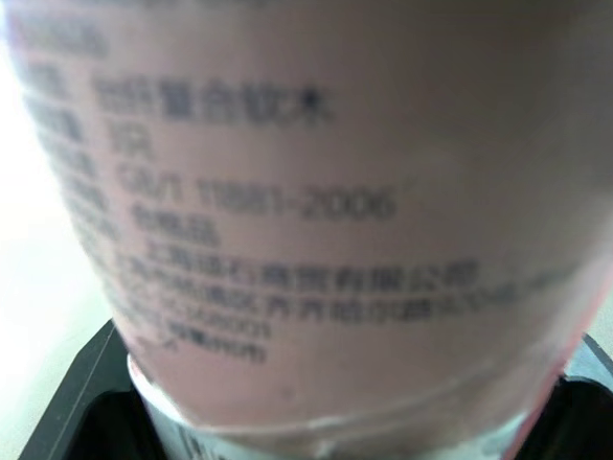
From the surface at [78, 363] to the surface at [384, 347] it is 4.5 centimetres.
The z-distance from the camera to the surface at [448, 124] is 4.5 centimetres.
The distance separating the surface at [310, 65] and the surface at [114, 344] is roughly 5.0 centimetres.
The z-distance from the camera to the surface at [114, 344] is 6.2 centimetres.
